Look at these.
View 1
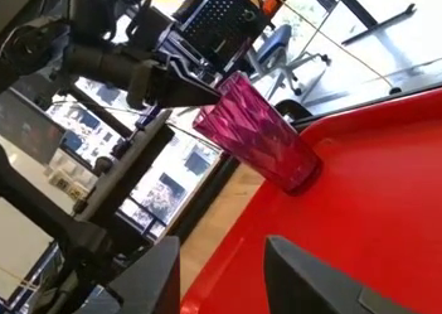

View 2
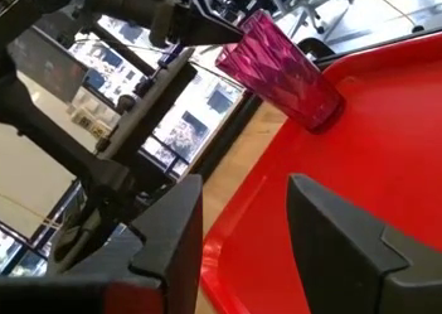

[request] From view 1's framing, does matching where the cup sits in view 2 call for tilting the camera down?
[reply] Yes
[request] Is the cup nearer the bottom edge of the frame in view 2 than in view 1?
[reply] No
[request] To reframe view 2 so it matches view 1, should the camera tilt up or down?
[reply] Up
